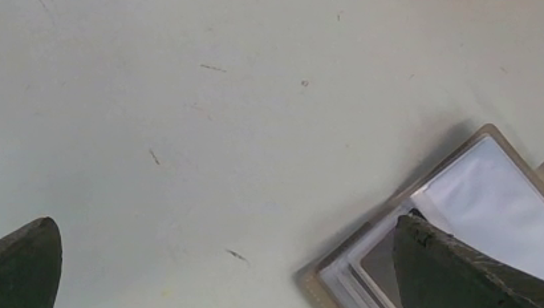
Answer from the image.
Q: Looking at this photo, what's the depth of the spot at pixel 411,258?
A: 5.4 in
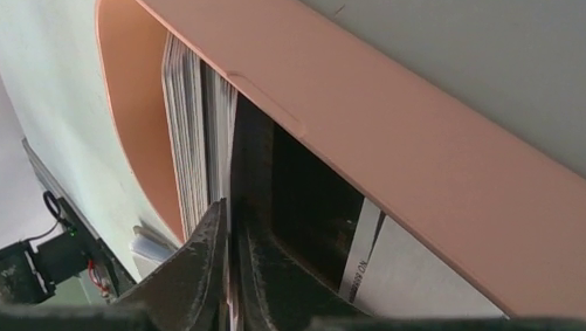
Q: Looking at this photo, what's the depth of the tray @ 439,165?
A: 4.0 in
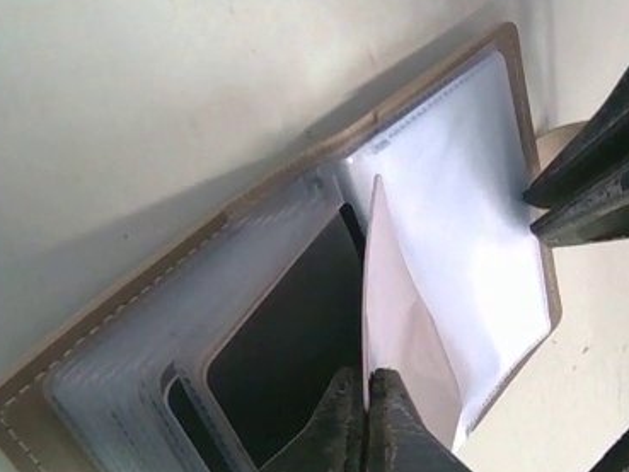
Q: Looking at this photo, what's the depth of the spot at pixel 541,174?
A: 7.8 in
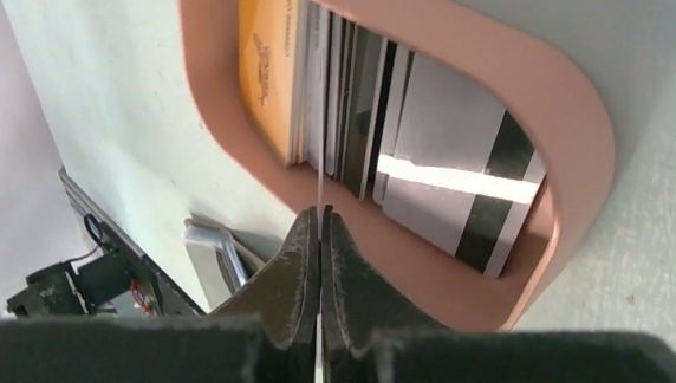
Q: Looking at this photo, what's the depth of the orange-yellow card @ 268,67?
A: 8.7 in
